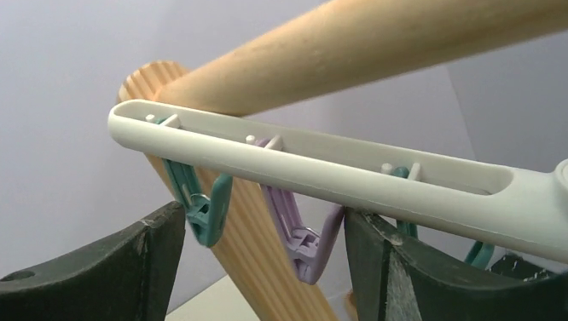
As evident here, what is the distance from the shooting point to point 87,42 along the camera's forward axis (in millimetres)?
454

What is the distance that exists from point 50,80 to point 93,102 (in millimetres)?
53

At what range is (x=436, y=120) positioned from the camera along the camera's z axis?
641 millimetres

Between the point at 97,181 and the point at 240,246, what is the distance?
0.338 meters

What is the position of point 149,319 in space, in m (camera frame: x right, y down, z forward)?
(-0.040, 0.047, 0.107)

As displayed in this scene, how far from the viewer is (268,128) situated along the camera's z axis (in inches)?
5.62

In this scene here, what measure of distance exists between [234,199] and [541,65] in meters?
0.483

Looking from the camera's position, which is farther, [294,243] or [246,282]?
[246,282]

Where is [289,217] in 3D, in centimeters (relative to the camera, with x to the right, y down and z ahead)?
(0.2, 2.4, 15.3)

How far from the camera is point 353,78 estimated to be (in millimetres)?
112

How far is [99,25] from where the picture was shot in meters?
0.455

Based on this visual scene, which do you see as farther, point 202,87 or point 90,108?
point 90,108

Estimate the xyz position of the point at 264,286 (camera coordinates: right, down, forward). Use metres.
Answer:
(-0.012, 0.082, 0.237)

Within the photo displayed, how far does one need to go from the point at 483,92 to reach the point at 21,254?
708 millimetres

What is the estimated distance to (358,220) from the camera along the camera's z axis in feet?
0.405

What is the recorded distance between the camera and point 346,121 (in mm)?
586

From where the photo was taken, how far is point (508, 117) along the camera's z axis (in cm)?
57.7

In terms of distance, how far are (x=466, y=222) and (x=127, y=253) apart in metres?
0.093

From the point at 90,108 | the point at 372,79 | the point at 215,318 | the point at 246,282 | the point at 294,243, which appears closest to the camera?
the point at 372,79

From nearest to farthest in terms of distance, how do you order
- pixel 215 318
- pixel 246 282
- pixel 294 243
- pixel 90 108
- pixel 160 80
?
1. pixel 294 243
2. pixel 160 80
3. pixel 246 282
4. pixel 90 108
5. pixel 215 318

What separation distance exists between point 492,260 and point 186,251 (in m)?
0.594

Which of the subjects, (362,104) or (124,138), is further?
(362,104)

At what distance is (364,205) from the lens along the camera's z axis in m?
0.119
